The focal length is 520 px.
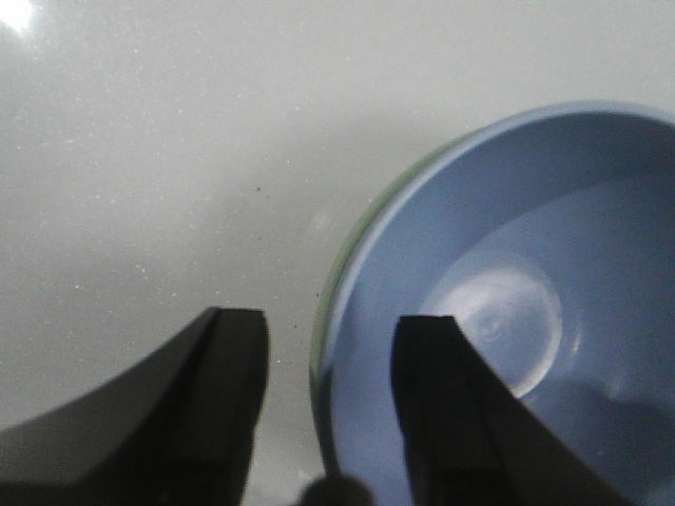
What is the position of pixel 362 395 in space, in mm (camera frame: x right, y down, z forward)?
(7, 47, 148)

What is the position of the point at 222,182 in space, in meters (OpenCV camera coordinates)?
(-0.042, -0.017, 0.187)

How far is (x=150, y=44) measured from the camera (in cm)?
18.3

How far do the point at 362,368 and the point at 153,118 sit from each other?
0.11 m

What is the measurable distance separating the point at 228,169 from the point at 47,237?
66 millimetres

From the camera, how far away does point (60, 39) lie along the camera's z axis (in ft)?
0.59

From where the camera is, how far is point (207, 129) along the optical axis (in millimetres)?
186

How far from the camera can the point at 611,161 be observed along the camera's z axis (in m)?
0.14

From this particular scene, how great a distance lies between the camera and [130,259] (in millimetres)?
184

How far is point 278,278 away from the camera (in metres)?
0.19

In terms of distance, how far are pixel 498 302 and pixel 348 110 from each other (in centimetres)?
8.8

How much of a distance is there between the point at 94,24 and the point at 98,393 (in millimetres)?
147

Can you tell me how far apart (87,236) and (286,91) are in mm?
87

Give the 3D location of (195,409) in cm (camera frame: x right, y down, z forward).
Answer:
(-2.2, 2.8, 8.2)

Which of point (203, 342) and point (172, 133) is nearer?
point (203, 342)

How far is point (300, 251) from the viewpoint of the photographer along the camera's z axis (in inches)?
7.53

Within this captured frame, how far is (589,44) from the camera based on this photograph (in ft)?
0.67

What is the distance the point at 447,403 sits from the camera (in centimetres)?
8.5

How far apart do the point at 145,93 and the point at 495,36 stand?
0.13 metres

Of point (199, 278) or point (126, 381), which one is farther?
point (199, 278)

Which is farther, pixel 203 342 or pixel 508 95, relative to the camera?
pixel 508 95

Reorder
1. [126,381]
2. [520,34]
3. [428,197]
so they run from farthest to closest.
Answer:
[520,34], [428,197], [126,381]

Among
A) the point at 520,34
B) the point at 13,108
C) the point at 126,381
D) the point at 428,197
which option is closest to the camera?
the point at 126,381
